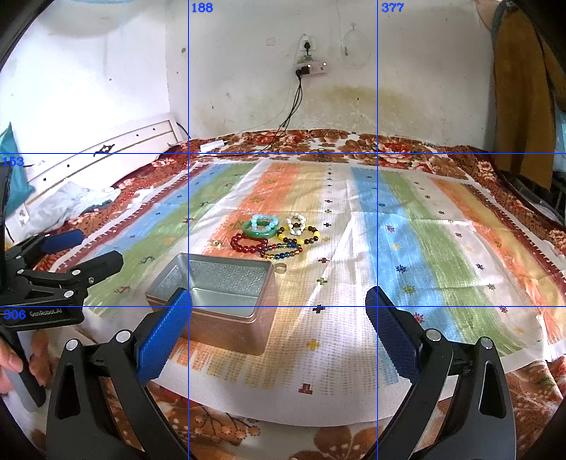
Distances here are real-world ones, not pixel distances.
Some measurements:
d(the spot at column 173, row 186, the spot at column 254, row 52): 90 centimeters
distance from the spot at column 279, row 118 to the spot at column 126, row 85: 97 centimeters
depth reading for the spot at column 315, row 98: 101 centimeters
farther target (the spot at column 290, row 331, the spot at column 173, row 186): The spot at column 173, row 186
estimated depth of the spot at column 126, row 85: 81 centimeters
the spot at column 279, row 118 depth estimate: 112 centimeters
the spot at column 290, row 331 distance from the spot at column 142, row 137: 133 centimeters
